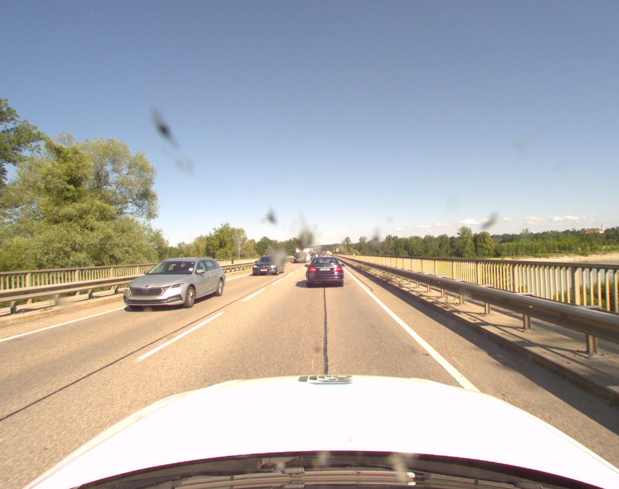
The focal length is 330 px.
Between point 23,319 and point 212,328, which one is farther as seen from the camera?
point 23,319

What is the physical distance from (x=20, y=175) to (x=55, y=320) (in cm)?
3060

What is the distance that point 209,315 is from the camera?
8.79 meters

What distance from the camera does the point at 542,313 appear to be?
14.5 feet

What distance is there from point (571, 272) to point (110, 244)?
88.9ft

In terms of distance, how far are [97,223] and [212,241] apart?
13.9 metres

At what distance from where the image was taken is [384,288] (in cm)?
1391

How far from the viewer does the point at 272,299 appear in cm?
1181

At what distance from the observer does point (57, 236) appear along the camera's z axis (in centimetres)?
2136

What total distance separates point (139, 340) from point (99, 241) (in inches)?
893

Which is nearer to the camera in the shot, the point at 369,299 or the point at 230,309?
the point at 230,309

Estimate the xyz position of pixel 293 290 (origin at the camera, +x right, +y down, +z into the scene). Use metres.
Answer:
(-0.63, 1.98, 14.28)

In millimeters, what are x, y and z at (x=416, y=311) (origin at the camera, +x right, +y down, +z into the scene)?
(2783, 1716, 8392)

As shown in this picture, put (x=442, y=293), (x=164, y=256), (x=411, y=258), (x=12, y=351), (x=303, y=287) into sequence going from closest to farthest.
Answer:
(x=12, y=351), (x=442, y=293), (x=303, y=287), (x=411, y=258), (x=164, y=256)

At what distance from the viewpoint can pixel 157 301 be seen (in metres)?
9.14

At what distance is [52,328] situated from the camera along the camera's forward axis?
7.74 metres

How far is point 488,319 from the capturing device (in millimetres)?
6402

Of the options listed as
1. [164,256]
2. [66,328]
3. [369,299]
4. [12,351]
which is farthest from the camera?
[164,256]

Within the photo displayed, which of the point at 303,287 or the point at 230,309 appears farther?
the point at 303,287

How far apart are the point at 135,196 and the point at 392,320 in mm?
34212

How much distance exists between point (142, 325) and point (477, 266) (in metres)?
9.05

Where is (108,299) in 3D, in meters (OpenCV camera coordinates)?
(-7.02, 1.91, 11.82)

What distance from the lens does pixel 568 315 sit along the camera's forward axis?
390 cm
